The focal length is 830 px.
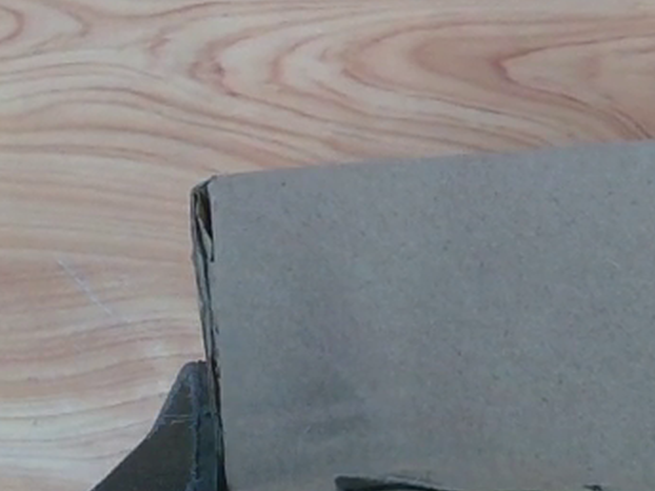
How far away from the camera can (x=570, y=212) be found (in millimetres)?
103

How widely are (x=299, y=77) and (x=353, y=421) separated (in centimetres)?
13.6

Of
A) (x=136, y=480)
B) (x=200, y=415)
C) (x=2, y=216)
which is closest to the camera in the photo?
(x=136, y=480)

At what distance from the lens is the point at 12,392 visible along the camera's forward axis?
0.19 meters

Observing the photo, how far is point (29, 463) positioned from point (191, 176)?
0.08 meters

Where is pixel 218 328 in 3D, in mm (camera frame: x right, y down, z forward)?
(-13, 10, 98)

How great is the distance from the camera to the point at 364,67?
21.3cm

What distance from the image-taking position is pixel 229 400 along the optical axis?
0.306ft

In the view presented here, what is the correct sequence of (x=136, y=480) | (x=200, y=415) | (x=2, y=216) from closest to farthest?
(x=136, y=480) < (x=200, y=415) < (x=2, y=216)

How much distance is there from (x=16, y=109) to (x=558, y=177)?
15.4 centimetres

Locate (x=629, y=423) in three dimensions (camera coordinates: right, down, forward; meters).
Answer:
(0.032, 0.019, 0.090)

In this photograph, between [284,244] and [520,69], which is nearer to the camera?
[284,244]

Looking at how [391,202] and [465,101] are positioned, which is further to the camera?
[465,101]

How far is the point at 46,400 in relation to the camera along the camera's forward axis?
0.19 metres

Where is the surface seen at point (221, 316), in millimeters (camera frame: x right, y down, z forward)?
(-13, 9, 99)

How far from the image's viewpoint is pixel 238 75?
0.21 metres

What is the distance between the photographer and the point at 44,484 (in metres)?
0.19

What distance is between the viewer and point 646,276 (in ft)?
0.32

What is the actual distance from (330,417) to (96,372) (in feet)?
0.38

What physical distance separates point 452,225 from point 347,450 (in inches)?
1.21

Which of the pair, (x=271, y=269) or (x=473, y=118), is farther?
(x=473, y=118)

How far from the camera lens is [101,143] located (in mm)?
208
